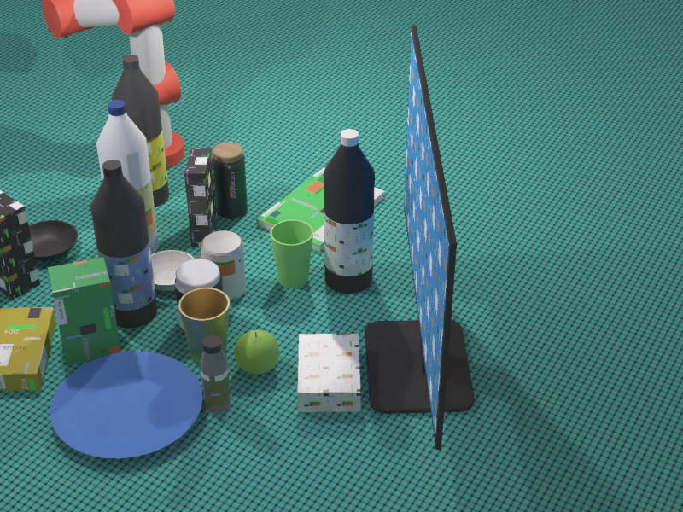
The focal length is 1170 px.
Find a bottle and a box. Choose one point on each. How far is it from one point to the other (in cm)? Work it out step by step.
Bottle: pixel (125, 247), depth: about 193.3 cm
Box: pixel (201, 194), depth: about 214.7 cm
Offset in the image plane: about 13.9 cm
Depth offset = 214.7 - 193.3 = 21.4 cm
Distance = sqrt(offset in the image plane^2 + depth offset^2) = sqrt(13.9^2 + 21.4^2) = 25.5 cm
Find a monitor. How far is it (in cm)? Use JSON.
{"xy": [432, 286], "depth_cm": 165.1}
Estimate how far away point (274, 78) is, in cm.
274.2
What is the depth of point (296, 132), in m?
2.552
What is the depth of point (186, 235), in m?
2.252
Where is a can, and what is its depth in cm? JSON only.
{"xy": [227, 260], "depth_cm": 203.5}
